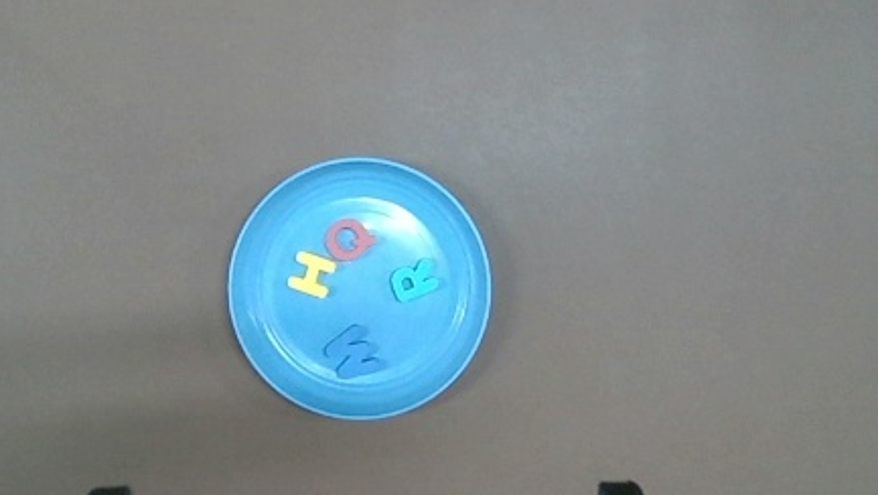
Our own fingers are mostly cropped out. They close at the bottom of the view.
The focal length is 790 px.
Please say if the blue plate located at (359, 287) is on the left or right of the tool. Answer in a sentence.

Aligning the TCP with the blue plate located at (359, 287) requires a shift to the left.

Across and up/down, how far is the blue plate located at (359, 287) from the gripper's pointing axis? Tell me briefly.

Go 1.3 inches left and 2.1 inches down.

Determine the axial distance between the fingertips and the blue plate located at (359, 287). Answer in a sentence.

Projected onto the approach axis, the distance from the fingertips to the blue plate located at (359, 287) comes to 17.4 inches.

